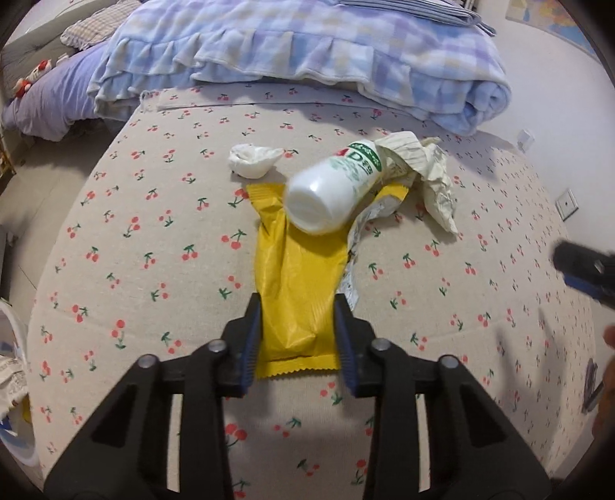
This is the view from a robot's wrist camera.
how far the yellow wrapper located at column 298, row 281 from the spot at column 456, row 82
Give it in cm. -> That's roughly 28.5 centimeters.
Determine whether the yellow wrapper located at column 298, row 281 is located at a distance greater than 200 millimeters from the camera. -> No
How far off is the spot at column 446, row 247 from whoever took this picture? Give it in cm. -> Somewhere near 17.0 centimeters.
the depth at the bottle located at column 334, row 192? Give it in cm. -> 12.3 centimeters or so.
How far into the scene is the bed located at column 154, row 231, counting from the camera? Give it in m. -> I'd say 0.145 meters.
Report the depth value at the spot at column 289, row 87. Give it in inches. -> Depth: 9.7 inches.
